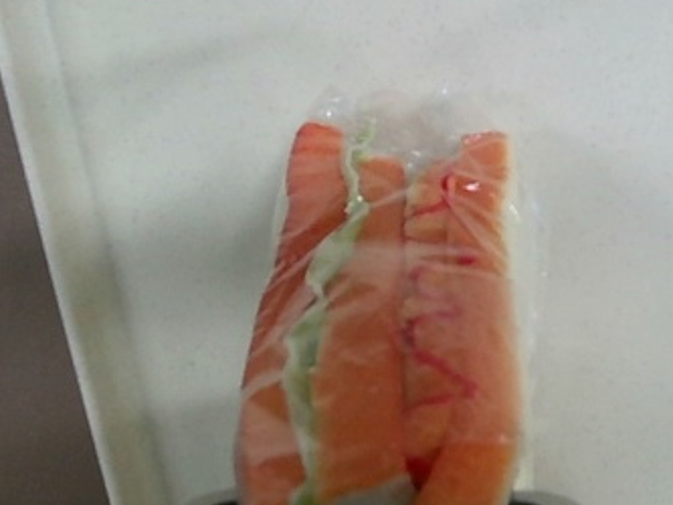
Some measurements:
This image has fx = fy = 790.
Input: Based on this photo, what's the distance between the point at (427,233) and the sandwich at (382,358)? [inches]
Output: 1.1in
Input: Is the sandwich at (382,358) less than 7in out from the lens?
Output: yes
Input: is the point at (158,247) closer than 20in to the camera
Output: yes
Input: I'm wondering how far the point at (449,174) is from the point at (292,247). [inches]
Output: 1.2in
